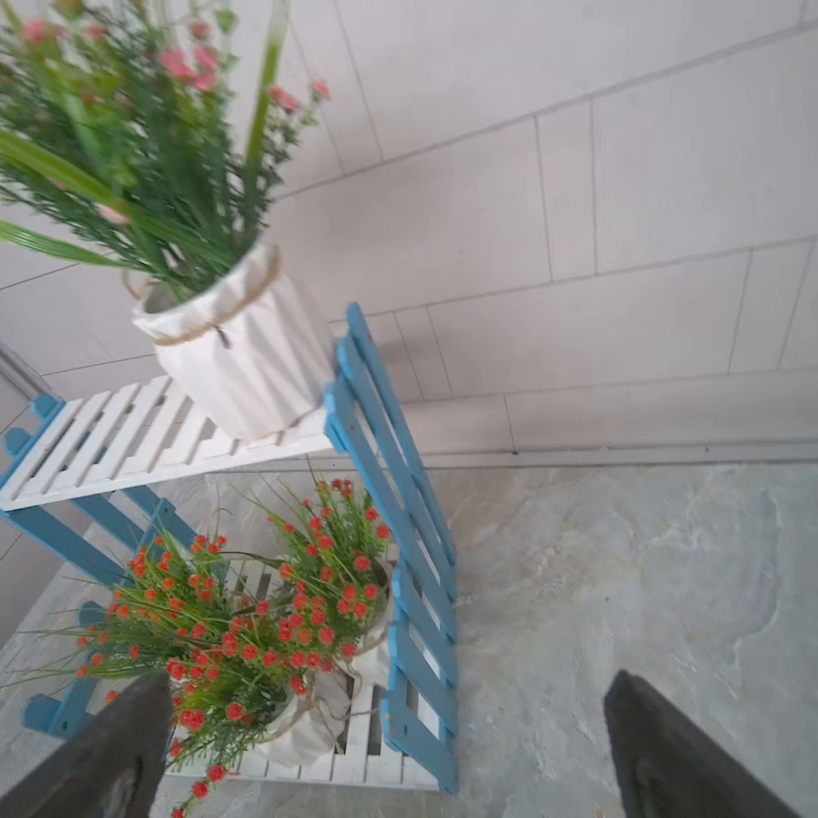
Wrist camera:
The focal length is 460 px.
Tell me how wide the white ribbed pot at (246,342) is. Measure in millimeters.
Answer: 84 mm.
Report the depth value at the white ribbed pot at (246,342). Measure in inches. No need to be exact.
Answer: 9 in.
